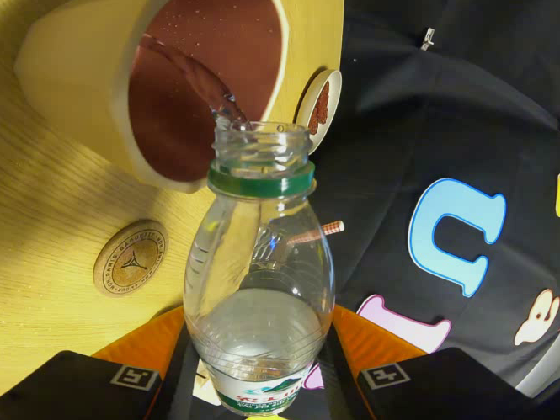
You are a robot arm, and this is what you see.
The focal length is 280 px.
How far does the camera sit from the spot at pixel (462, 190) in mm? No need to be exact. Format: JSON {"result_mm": 639}
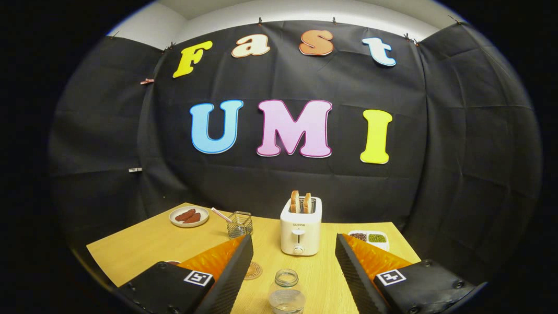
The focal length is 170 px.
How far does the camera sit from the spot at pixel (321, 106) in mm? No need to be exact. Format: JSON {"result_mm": 742}
